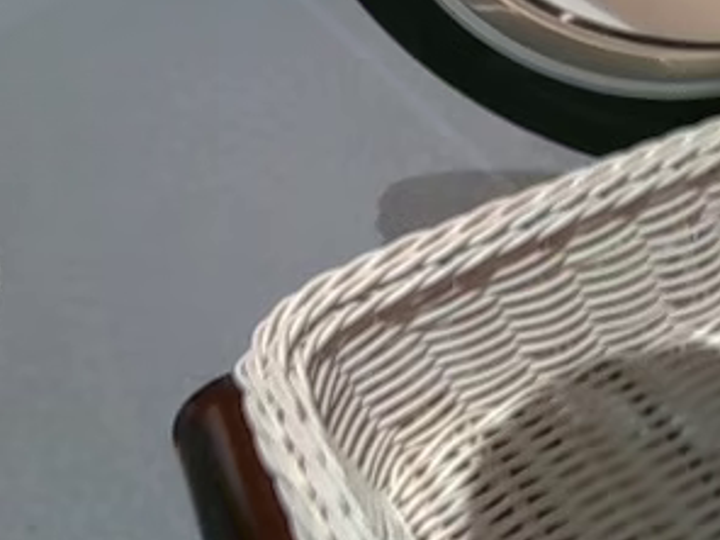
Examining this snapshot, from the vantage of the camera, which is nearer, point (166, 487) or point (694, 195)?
point (694, 195)

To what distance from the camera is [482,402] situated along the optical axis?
0.978 ft

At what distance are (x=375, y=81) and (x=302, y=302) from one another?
813 millimetres

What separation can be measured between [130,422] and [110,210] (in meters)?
0.292

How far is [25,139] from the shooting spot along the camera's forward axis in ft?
3.785

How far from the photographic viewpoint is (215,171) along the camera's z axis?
1.014 meters

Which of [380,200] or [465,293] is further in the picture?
[380,200]

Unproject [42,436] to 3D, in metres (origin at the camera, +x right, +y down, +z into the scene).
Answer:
(-0.272, 0.142, 0.814)

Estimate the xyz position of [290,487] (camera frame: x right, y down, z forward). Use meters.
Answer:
(-0.017, 0.052, 0.234)

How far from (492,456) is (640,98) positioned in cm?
21.7

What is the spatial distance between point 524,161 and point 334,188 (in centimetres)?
18.5

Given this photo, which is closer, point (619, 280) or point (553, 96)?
point (619, 280)

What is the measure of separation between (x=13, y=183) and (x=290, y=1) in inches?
16.72

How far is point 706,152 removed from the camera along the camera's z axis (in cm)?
27.8

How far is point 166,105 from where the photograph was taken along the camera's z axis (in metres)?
1.124

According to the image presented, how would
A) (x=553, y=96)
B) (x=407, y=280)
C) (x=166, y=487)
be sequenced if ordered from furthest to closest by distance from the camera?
(x=166, y=487) > (x=553, y=96) > (x=407, y=280)

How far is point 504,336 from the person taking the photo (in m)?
0.285

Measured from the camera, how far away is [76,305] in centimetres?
92.1

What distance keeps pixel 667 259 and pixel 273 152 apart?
760mm

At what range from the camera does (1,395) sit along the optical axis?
33.87 inches

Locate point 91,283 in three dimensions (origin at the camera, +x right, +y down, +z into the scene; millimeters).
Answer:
(-268, 13, 939)

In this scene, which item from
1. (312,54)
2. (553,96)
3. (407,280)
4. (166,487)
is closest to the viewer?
(407,280)

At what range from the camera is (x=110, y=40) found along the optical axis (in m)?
1.273
